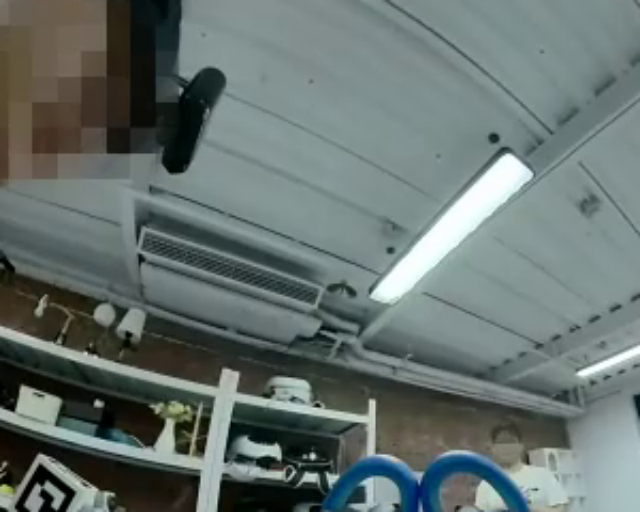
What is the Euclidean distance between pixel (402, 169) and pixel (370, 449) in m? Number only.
1.79
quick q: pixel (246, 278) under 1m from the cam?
no
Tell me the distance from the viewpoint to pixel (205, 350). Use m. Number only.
2.77
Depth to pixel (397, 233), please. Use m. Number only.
2.21
